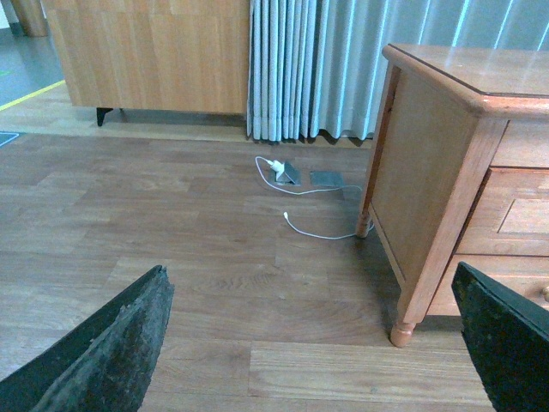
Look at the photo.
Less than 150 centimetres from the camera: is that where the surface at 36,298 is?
yes
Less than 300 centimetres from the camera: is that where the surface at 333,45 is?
yes
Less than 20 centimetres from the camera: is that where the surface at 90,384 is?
yes
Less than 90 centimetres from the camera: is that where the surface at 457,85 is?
yes
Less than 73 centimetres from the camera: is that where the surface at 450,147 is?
yes
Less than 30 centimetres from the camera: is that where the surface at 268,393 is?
no
